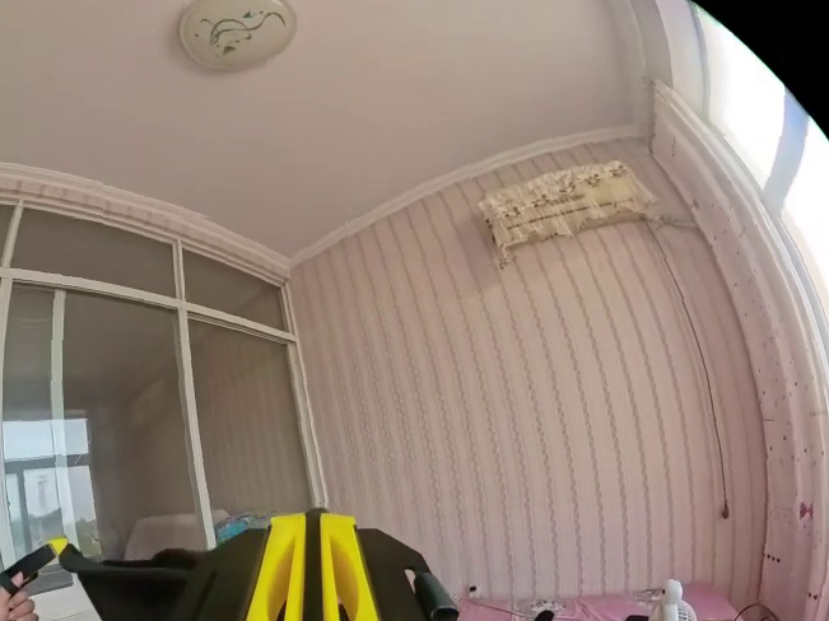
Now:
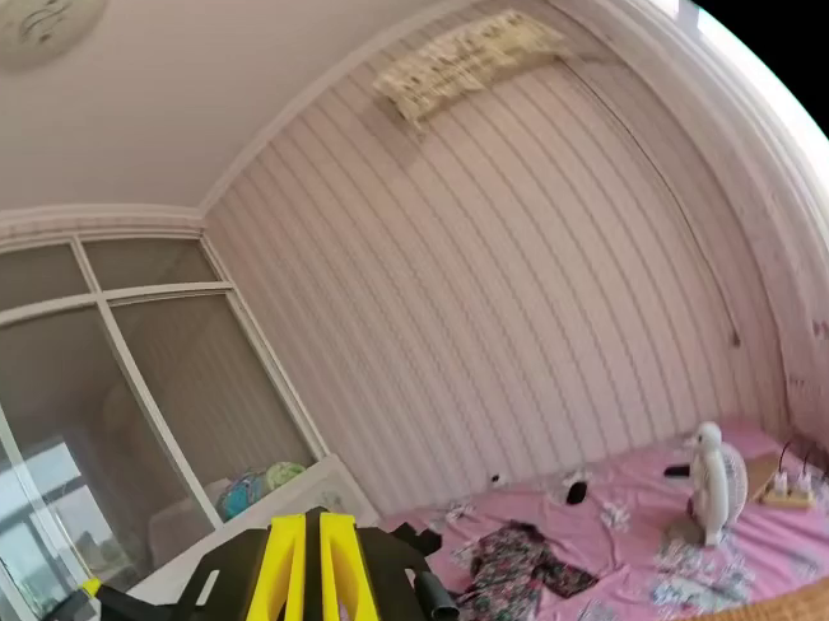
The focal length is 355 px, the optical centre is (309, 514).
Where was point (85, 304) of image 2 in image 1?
[168, 306]
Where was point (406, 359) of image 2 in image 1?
[427, 459]
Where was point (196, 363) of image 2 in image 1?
[241, 397]
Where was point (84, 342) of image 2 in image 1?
[147, 337]
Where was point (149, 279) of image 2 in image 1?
[227, 305]
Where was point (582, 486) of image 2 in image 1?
[549, 615]
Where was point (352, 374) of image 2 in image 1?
[374, 456]
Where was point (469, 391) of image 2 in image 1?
[473, 504]
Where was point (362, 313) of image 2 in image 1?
[401, 406]
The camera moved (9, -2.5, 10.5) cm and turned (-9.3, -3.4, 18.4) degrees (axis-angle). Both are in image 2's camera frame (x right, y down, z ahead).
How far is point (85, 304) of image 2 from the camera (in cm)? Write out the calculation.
Match in image 1: (168, 306)
Lens distortion: too large to triangulate
Depth by eye ~ 140.4 cm
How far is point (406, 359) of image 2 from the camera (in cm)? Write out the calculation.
Match in image 1: (427, 459)
Lens distortion: too large to triangulate
Depth by eye ~ 166.1 cm
